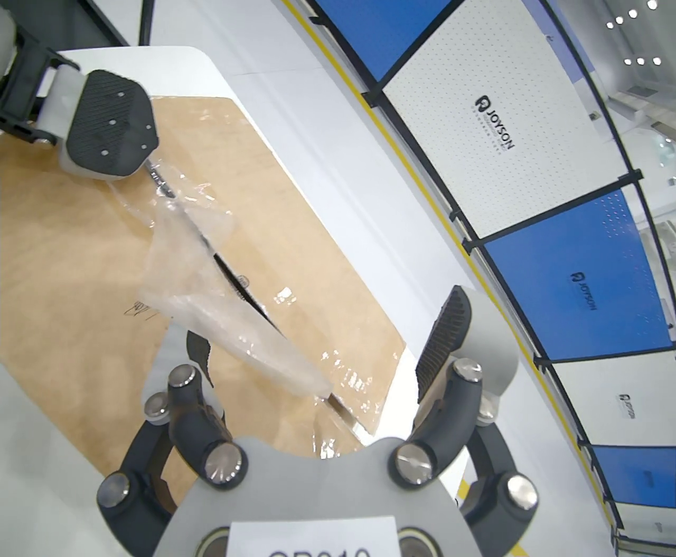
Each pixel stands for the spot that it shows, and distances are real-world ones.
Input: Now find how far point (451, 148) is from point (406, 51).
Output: 72.9 centimeters.
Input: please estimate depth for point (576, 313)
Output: 193.5 centimeters.
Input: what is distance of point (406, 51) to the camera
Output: 162.9 centimeters.
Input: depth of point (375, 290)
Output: 136.9 centimeters.
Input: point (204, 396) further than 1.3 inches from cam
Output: Yes.
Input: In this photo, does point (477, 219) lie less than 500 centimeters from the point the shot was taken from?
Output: Yes.
